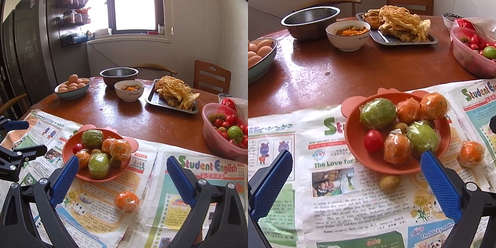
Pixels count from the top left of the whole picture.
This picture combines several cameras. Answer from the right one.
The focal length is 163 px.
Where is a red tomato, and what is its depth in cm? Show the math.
Pixel: (373, 140)
Opposite edges: (374, 129), (374, 153)
Span in pixels = 153 - 129 = 24 px
Real span ~ 3.1 cm
Depth = focal length * real span / span in pixels = 163 * 3.1 / 24 = 21.1 cm
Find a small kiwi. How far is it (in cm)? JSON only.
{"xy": [389, 181], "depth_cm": 17.6}
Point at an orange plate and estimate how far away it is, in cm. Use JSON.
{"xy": [356, 149], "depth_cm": 20.9}
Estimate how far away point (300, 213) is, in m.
0.168
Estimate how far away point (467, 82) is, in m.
0.307
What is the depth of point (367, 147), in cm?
21.2
